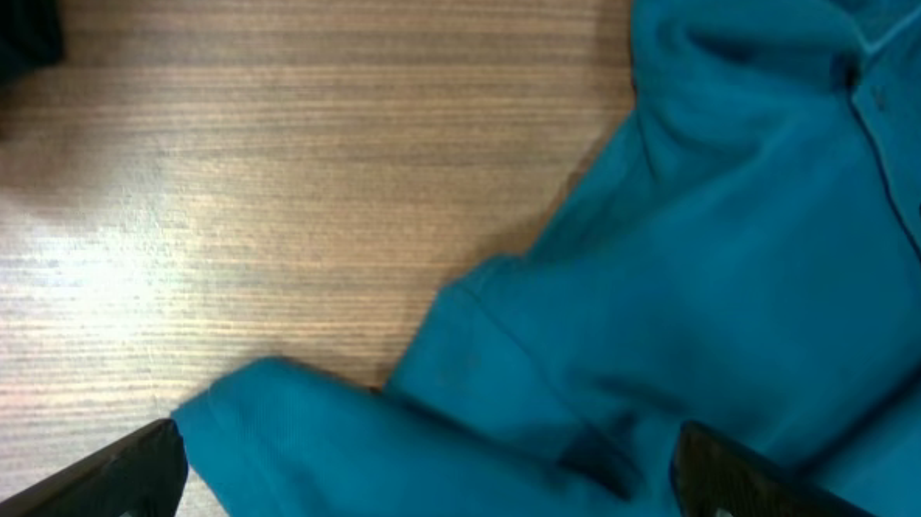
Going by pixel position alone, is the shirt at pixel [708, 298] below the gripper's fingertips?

No

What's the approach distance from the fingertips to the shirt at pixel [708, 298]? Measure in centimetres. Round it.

12 cm

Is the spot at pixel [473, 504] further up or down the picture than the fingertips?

Down

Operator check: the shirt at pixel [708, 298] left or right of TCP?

Right

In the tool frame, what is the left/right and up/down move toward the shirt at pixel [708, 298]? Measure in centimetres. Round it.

Right by 12 cm, down by 4 cm

